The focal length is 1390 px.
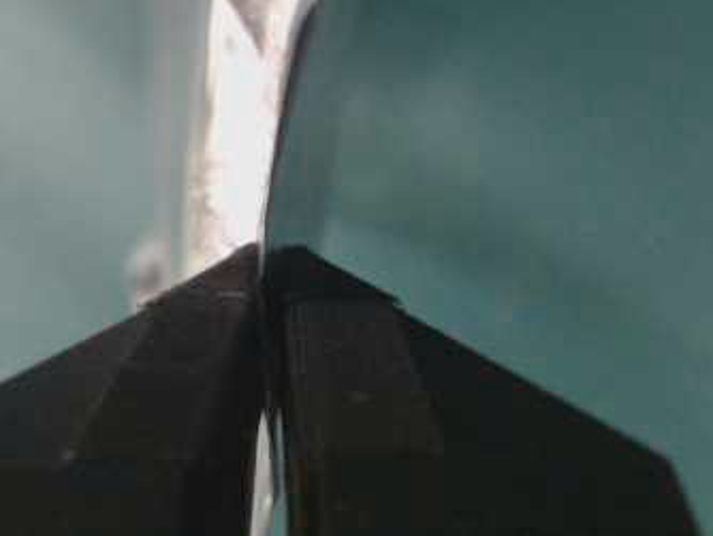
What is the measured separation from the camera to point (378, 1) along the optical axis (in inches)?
11.13

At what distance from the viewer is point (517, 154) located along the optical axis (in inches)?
10.92

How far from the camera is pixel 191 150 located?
316mm

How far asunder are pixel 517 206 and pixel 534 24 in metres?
0.037

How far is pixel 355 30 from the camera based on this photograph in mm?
288

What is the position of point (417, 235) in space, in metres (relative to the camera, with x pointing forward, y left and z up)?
(0.295, -0.013, 0.007)

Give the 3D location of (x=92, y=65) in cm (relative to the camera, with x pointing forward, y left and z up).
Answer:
(32.5, 6.2, 4.8)

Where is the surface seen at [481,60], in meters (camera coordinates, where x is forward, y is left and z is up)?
(0.275, -0.025, 0.041)

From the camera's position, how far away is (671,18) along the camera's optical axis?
0.254 metres

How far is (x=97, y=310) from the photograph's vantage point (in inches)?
13.66

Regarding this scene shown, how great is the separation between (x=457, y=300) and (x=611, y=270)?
0.035 m

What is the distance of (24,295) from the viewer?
35.9 centimetres

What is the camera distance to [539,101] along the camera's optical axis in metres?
0.272

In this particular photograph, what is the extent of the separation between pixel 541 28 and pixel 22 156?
0.144m

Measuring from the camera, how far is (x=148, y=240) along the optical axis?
0.332 meters

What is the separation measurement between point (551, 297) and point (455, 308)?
0.87 inches
